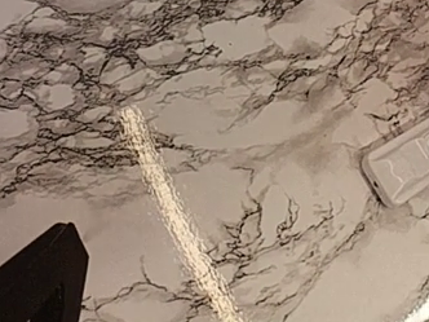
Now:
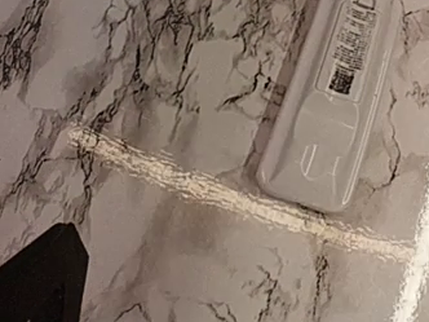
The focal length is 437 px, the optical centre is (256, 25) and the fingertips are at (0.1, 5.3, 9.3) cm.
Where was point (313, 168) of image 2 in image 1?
[397, 170]
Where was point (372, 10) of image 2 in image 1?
out of view
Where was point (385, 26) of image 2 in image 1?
out of view
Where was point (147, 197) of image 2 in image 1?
[301, 124]
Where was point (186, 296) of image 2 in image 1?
[281, 186]
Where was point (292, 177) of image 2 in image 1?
[383, 167]
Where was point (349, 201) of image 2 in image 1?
[398, 204]
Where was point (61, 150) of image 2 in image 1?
[271, 68]
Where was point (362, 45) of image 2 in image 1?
out of view
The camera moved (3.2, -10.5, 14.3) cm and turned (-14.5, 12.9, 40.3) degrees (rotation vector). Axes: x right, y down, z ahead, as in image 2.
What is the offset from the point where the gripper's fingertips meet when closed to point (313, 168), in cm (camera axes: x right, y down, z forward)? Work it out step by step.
In image 1: (397, 170)
Lens distortion: large, but it mostly cancels out here
Without the rotation = (397, 170) rotated by (14.5, -12.9, -40.3) degrees = (318, -24)
Disparity in y = -24 - 168 = -192 px
Pixels from centre = -24 - 25 = -49 px
Depth = (focal length * move down - pixels from centre * move ahead) / disparity = (437 * (-10.5) - (-49) * 14.3) / (-192) = (-4588.5 - (-700.7)) / (-192) = -3887.8 / (-192) = 20.2 cm
Right of the camera ≈ 2.7 cm
Down from the camera ≈ 6.9 cm
Offset = (right, down, depth) - fingertips = (2.7, 6.9, 20.2) - (0.1, 5.3, 9.3) = (2.6, 1.6, 10.9) cm
Would the fingertips close on that exact spot? no
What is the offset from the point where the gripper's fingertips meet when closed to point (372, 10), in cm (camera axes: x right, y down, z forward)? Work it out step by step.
In image 1: out of view, so can't triangulate
Depth by eye ≈ 23.8 cm
Right of the camera ≈ 6.5 cm
Down from the camera ≈ -0.8 cm
Offset = (right, down, depth) - fingertips = (6.5, -0.8, 23.8) - (0.1, 5.3, 9.3) = (6.4, -6.1, 14.5) cm
Would the fingertips close on that exact spot? no
